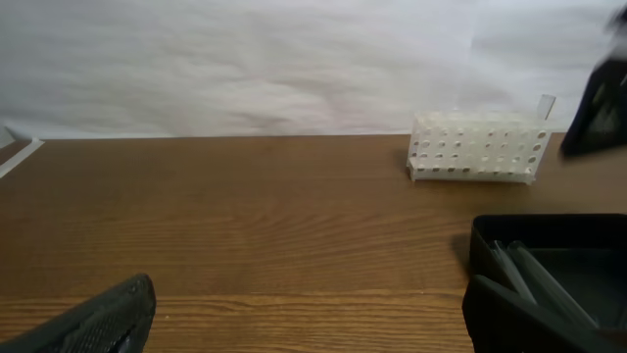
distance from camera to the spot at (420,35)? Measure in cm. Tell me briefly.

Somewhere near 54.6 cm.

ok so the spot at (441,25) and the spot at (451,230), which one is further away from the camera in this shot
Tell me briefly.

The more distant is the spot at (441,25).

camera to the spot at (221,208) distance pls
Measure in cm. Tell me briefly.

Its depth is about 42.6 cm.

Which has the lower depth value, the spot at (413,251) or the spot at (336,312)? Tell me briefly.

The closer one is the spot at (336,312).

In three-dimensional space, how far apart are the spot at (413,251) and the spot at (451,230)? Measure in cm. Tell me briefly.

Straight line: 6.5 cm.

Estimate the distance from the camera to the spot at (110,312). Measure in cm. Tell me briefly.

The spot at (110,312) sits about 7.8 cm away.

dist the spot at (110,312) to the spot at (420,35)? Measure in cm. Tell me briefly.

It comes to 59.7 cm.

